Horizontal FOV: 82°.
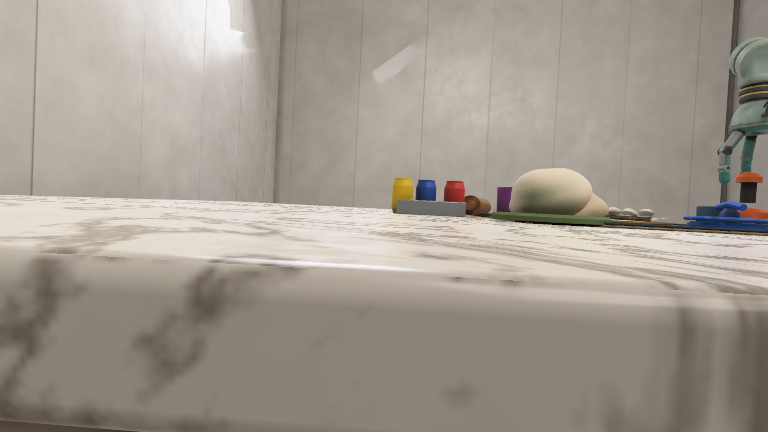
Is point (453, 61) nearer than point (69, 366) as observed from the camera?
No

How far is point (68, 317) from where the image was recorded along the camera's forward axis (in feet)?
0.384

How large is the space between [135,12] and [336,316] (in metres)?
1.654

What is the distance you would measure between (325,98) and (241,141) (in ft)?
2.512

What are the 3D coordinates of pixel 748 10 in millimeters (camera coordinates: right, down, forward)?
(2183, -1231, 2675)

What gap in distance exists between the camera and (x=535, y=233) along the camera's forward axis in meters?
0.354

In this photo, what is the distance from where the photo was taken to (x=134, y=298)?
116mm

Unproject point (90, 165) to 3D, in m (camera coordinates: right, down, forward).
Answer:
(-0.821, -0.141, 1.250)

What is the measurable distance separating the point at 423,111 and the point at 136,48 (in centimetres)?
178.5

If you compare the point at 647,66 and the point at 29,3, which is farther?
the point at 647,66

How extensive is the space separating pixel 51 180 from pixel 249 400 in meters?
1.288

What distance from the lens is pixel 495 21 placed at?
2.830m

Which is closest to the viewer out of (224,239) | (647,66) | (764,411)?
(764,411)

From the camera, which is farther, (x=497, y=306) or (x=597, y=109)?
(x=597, y=109)

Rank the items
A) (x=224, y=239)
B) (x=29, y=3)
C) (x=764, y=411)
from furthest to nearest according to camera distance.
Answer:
1. (x=29, y=3)
2. (x=224, y=239)
3. (x=764, y=411)

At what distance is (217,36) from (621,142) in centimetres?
240.0

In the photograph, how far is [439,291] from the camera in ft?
0.371

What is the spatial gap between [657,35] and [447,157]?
1.495 metres

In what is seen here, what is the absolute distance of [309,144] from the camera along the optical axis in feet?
9.562

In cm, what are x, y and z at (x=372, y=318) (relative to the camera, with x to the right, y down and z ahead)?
(-0.3, 2.6, 11.2)

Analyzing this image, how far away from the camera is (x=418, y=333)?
0.112 m

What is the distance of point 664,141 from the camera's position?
2.788 metres

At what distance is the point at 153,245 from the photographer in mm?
141
